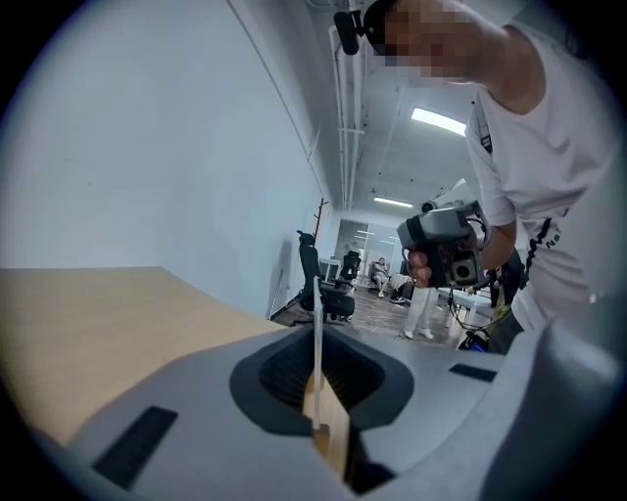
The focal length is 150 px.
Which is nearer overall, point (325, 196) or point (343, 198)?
point (325, 196)

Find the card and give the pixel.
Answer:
(316,314)

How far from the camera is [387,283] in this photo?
4.47 metres

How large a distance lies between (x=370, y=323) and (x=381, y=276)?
2.32 meters

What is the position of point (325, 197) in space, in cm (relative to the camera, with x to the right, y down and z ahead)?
(27.2, -122.3, 323.7)

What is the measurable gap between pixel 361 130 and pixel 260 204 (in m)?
1.81

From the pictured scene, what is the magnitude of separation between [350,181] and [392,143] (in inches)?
53.88

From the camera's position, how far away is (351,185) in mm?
3463

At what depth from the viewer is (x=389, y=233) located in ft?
14.79

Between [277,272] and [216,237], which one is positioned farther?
[277,272]

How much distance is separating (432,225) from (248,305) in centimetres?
135.8

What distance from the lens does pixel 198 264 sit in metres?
0.65

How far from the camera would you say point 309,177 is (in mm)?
2001

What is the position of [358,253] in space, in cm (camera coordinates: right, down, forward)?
(130.5, 9.1, 424.9)

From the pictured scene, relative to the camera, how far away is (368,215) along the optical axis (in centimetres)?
462.2

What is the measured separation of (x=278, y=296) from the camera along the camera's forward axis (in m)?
1.80

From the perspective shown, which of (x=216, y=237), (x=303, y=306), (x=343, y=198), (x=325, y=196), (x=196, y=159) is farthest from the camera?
(x=343, y=198)

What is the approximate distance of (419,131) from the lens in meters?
2.10
